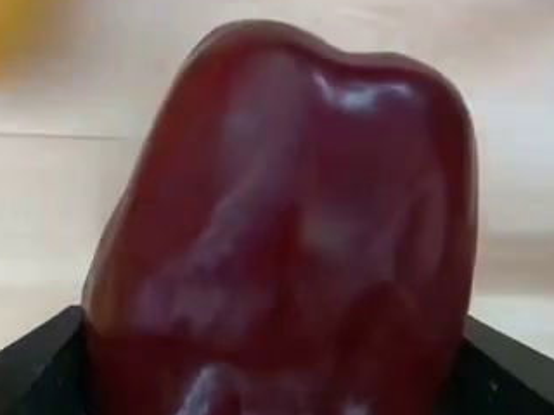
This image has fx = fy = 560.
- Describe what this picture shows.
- A close-up of a glossy dark red object, possibly a bell pepper, between dark gripper fingers above a pale wooden surface, with a blurry yellow patch in the top left corner.
- What is the distance between the camera and the point near [288, 268]? Roughly is fine.
- 77 millimetres
- Quick one: depth of the spot at pixel [428, 260]? Roughly is fine.
- 79 millimetres
- what is distance of the spot at pixel [399, 194] to the camera
Roughly is fine.
- 77 millimetres
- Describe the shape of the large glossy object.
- Rounded and lobed, narrower at the top
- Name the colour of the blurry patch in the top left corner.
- Yellow
